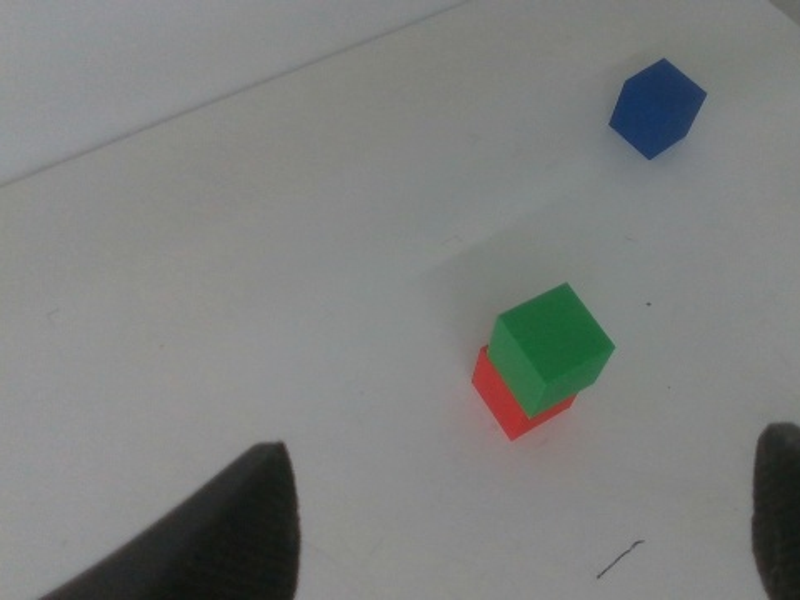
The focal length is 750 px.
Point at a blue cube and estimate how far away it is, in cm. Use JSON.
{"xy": [655, 109], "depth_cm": 62.0}
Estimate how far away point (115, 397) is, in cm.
48.1
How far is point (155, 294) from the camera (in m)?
0.524
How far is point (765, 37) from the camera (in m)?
0.765
